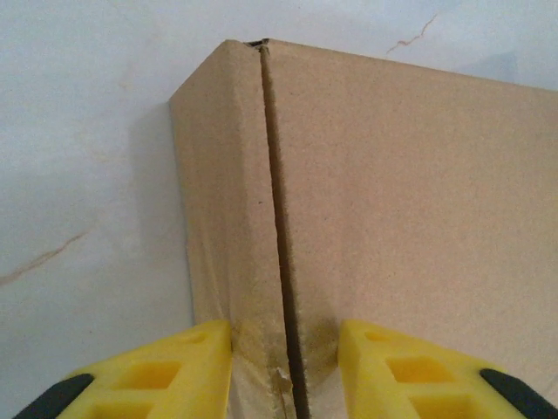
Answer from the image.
Need the left-right offset of the box at pixel (392, 175) wrt the fingertips.
A) left 3.4 cm B) right 3.4 cm
B
how much further does the gripper need to advance to be level with the box at pixel (392, 175)
A) 3.2 cm B) 1.6 cm
A
Per the end effector's camera, does it need to go up or down to point at the box at pixel (392, 175)?
A) up B) down
A
